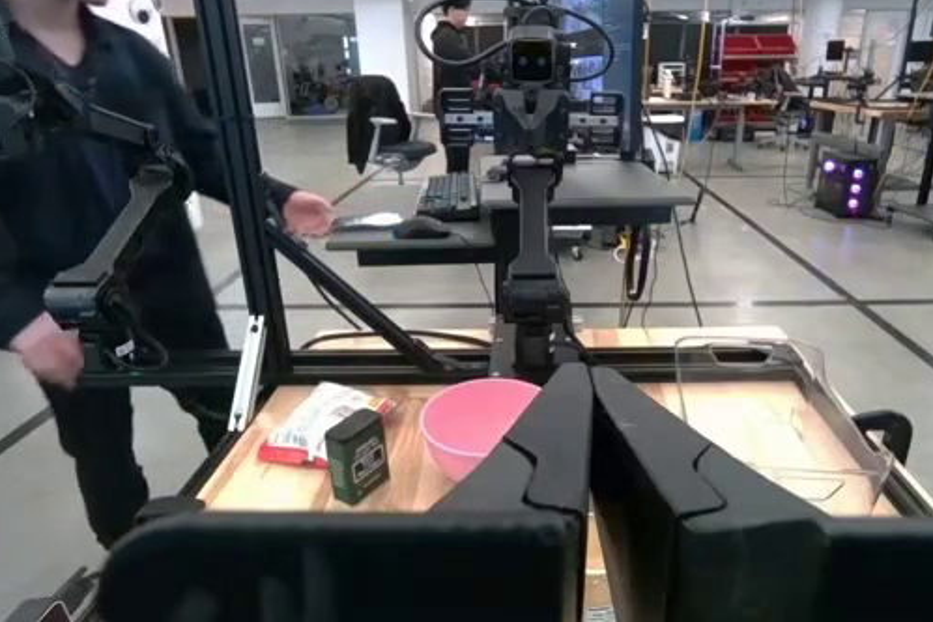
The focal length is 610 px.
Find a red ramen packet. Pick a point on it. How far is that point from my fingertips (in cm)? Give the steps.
Where the fingertips would meet: at (592, 392), depth ≈ 10.9 cm
Red ramen packet: at (294, 445), depth ≈ 67.7 cm
Forward = object depth - fingertip depth = 67.7 - 10.9 = 56.8 cm
Right of the fingertips ≈ -27.9 cm
Down from the fingertips ≈ 15.7 cm
Straight-line distance = √(forward² + right² + down²) = √(56.8² + (-27.9)² + 15.7²) = 65.2 cm
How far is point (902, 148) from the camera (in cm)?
504.3
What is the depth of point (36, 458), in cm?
202.1
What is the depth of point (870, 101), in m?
4.38
